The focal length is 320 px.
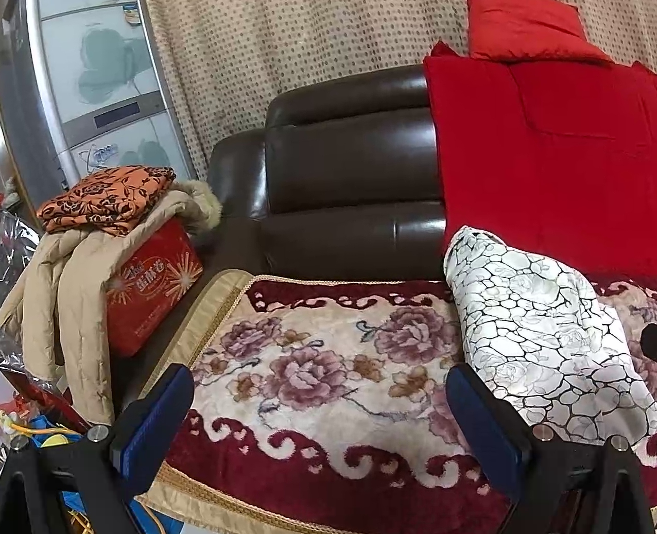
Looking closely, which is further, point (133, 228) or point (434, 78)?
point (434, 78)

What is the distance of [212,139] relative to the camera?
1055 mm

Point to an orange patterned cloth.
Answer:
(108, 199)

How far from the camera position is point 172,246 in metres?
0.608

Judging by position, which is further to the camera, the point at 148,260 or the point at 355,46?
the point at 355,46

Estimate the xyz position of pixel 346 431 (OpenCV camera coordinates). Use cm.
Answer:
(2.5, 21.0, 36.7)

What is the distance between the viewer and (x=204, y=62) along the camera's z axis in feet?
2.866

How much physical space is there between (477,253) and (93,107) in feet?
3.496

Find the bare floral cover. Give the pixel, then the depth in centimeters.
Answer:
(319, 356), 50.2 centimeters

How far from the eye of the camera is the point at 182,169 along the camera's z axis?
102.6 cm

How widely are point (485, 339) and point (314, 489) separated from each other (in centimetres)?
28.3

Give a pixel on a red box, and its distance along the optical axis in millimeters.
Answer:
(154, 289), 564 millimeters

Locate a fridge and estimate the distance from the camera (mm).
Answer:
[87, 67], 610 mm

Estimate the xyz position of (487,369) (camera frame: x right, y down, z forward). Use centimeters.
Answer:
(18.8, 12.0, 32.7)

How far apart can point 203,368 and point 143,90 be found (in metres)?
0.928

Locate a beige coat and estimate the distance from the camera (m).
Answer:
(62,294), 0.388 m

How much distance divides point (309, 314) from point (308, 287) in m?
0.096

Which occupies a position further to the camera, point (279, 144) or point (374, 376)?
point (279, 144)

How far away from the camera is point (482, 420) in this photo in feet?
0.267

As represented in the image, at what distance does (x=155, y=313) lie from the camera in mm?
566

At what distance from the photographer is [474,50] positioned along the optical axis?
1.990ft

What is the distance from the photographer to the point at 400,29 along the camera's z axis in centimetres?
72.5
